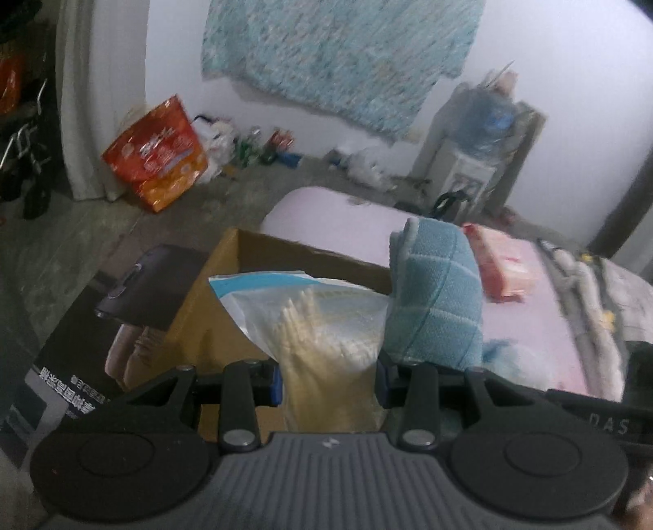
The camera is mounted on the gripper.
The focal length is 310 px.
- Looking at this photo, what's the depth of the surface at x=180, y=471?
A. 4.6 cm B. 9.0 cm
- A.
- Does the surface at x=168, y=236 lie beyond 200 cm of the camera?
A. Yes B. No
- B.
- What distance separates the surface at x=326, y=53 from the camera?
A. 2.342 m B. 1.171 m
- B.
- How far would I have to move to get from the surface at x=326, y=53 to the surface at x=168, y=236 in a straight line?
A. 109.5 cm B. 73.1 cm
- A.
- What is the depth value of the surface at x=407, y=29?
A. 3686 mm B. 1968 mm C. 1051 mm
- C.
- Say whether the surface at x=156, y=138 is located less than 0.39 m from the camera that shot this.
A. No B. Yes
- A.
